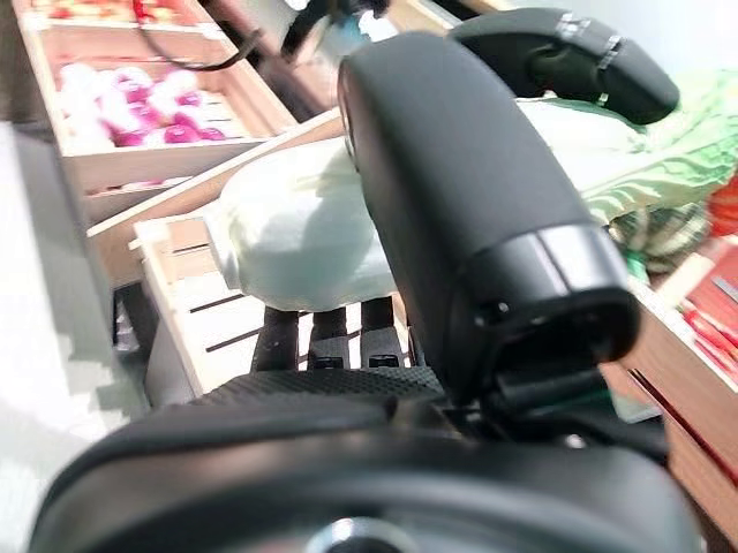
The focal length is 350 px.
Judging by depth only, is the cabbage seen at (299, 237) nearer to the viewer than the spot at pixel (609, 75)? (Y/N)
Y

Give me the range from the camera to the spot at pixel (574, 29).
6.9 inches

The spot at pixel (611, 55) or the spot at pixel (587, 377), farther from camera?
the spot at pixel (611, 55)

